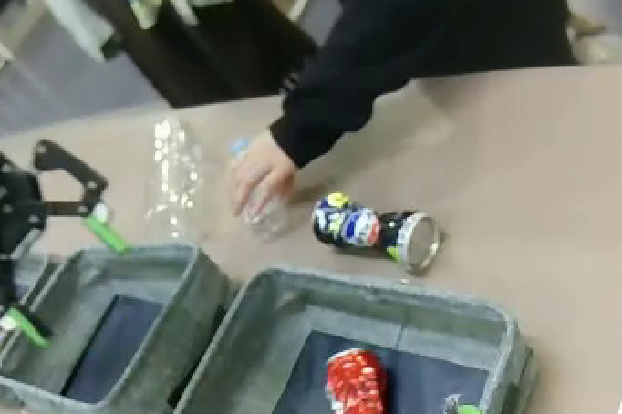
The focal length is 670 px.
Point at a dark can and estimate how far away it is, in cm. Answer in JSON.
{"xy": [409, 236], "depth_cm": 61.2}
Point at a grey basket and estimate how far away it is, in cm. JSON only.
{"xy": [227, 407], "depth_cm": 66.2}
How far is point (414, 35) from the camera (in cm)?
65.4
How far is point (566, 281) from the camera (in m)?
0.55
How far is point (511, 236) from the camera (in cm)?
60.5
